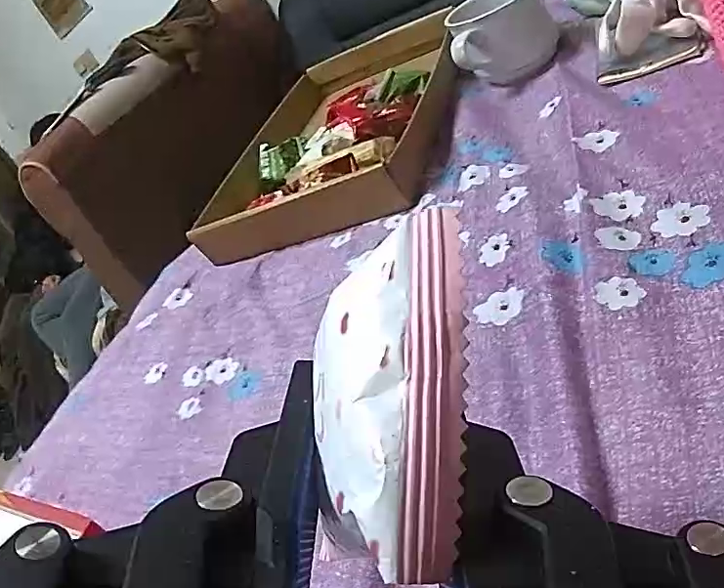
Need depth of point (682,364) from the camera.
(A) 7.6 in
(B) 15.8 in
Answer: A
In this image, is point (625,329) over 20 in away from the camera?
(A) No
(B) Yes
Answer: A
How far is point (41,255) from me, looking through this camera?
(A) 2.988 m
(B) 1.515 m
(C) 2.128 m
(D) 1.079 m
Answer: C
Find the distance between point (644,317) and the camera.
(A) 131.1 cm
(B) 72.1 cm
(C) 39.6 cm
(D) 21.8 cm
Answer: D
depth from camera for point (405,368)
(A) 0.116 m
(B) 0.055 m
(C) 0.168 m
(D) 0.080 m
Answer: D
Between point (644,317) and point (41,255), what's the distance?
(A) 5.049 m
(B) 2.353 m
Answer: B
